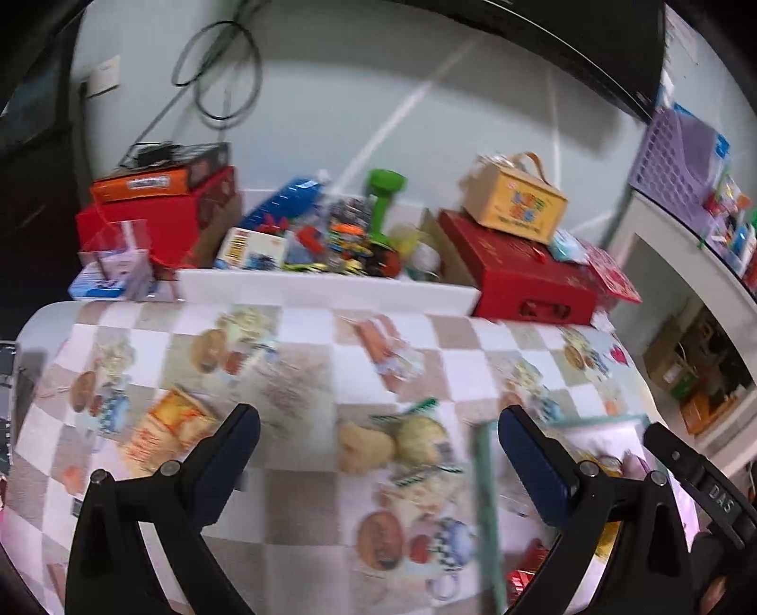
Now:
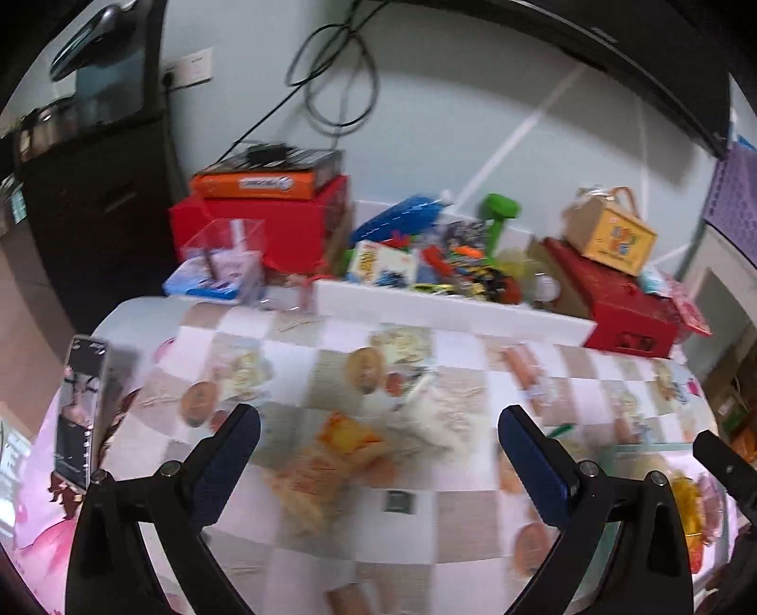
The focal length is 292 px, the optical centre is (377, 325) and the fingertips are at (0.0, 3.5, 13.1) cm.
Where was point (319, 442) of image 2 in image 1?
[150, 416]
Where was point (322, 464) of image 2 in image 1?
[149, 435]
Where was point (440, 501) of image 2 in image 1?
[268, 479]
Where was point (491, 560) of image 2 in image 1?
[331, 548]
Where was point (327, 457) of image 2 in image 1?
[154, 429]
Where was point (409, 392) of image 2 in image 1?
[244, 369]
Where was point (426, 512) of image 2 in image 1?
[254, 489]
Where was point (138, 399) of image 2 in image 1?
[39, 391]
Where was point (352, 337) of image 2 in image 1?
[203, 320]
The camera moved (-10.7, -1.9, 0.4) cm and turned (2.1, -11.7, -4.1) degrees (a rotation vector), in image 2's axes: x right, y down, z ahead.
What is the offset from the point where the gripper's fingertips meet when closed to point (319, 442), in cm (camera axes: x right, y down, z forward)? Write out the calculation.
Match in image 1: (150, 416)
Lens distortion: too large to triangulate
Depth by eye ≈ 20.2 cm
Right of the camera ≈ -4.3 cm
Down from the camera ≈ 8.7 cm
From the fingertips = (right, down, depth) − fingertips = (-4.3, 8.7, 20.2) − (0.0, 3.5, 13.1) = (-4.3, 5.2, 7.1) cm
Between the fingers? no
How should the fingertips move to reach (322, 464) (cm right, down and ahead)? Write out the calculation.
Match in image 1: (149, 435)
Lens distortion: too large to triangulate
Depth by eye ≈ 18.6 cm
Right of the camera ≈ -3.9 cm
Down from the camera ≈ 9.8 cm
From the fingertips = (right, down, depth) − fingertips = (-3.9, 9.8, 18.6) − (0.0, 3.5, 13.1) = (-3.9, 6.3, 5.5) cm
Between the fingers? no
